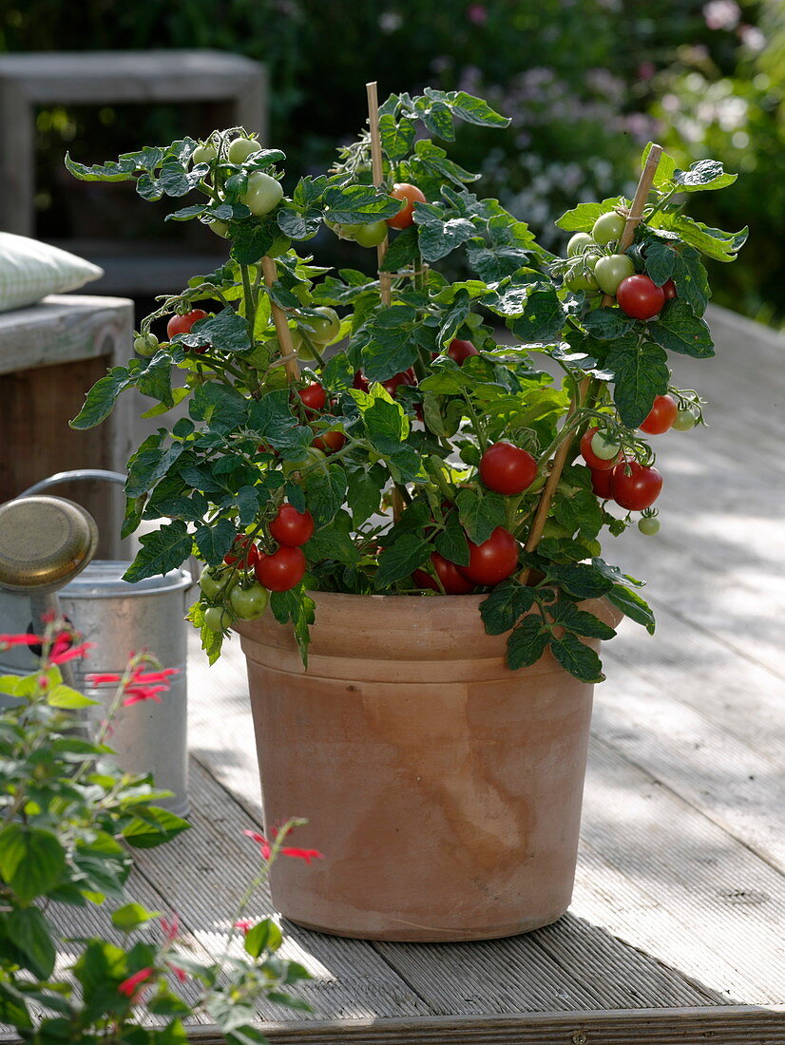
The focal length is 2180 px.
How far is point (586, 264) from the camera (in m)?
1.744
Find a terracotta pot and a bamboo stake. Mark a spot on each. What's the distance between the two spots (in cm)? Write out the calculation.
Terracotta pot: pixel (419, 769), depth ≈ 182.4 cm
Bamboo stake: pixel (384, 246), depth ≈ 190.3 cm
Offset across the image ≈ 44.8 cm
Depth offset = 190.3 - 182.4 = 7.9 cm
Total distance = √(offset across the image² + depth offset²) = √(44.8² + 7.9²) = 45.5 cm
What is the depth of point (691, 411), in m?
1.794
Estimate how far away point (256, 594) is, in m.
1.723
